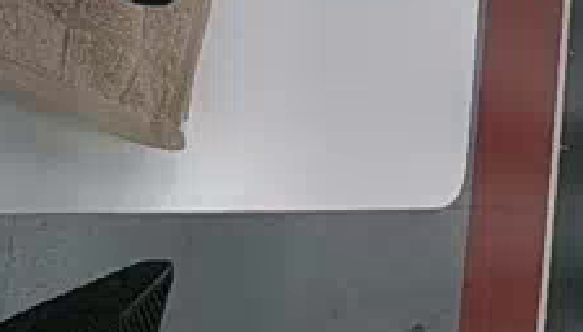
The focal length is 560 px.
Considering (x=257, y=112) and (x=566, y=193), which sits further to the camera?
(x=566, y=193)

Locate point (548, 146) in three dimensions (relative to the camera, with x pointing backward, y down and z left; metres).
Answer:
(-2.665, -0.093, -1.286)

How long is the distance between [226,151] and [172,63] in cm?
6.4

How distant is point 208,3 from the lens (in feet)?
0.888

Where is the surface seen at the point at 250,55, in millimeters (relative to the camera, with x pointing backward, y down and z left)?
(-310, -60, 22)

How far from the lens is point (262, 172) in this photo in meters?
0.323

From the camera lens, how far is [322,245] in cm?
153.0

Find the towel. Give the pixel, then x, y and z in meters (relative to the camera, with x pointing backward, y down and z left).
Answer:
(50, 16), at (-0.219, -0.055, 0.087)

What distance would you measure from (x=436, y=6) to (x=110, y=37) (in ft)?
0.915

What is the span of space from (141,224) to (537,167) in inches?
81.09

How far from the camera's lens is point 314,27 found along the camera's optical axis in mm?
342

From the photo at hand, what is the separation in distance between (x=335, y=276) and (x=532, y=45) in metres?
1.573

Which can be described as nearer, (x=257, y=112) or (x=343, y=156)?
(x=257, y=112)

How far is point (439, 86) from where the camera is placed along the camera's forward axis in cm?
44.1

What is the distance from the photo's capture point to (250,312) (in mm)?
1374

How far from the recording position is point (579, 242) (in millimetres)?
3113

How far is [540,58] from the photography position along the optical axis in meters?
2.525
